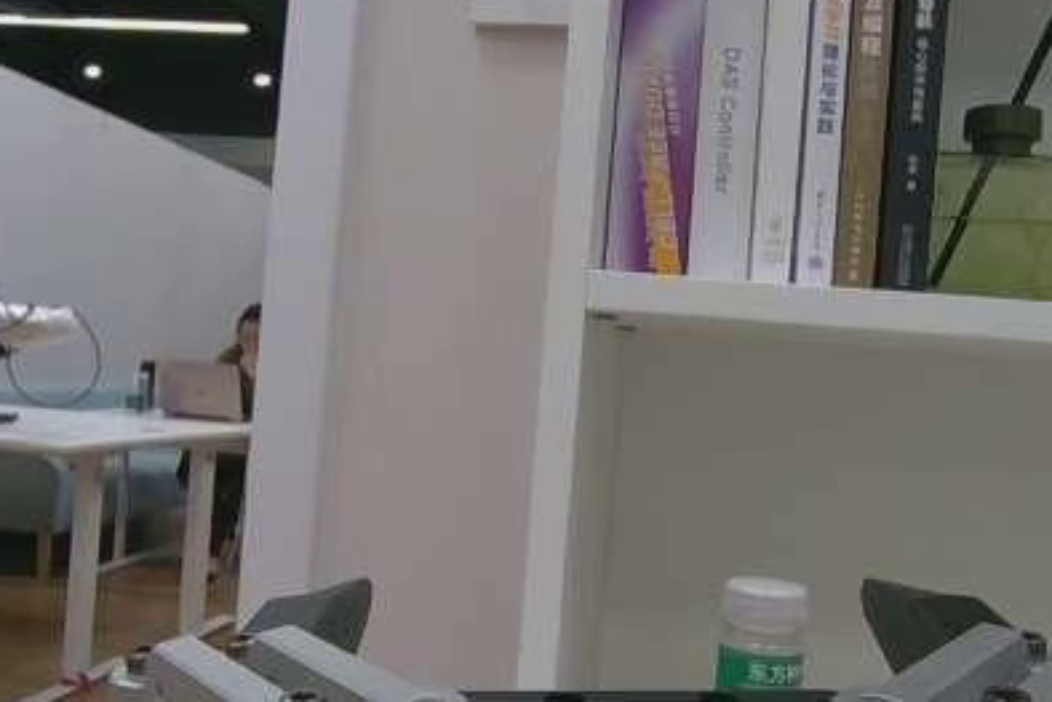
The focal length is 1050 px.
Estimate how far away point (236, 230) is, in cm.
600.3
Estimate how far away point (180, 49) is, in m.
6.116
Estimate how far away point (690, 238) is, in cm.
53.5
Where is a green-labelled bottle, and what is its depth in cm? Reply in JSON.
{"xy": [762, 633], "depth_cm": 48.8}
